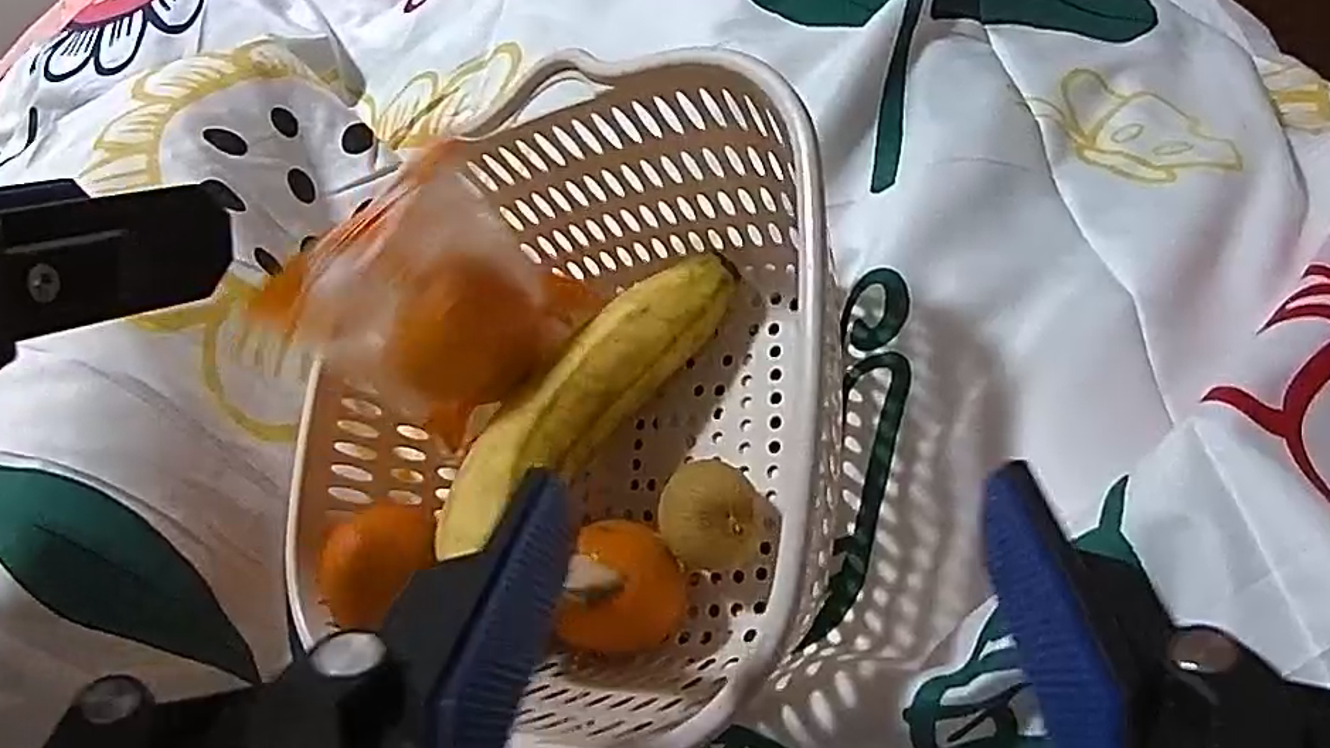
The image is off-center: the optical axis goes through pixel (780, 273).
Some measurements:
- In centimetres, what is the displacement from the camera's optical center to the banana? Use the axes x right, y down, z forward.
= (-3.4, 1.9, 24.2)
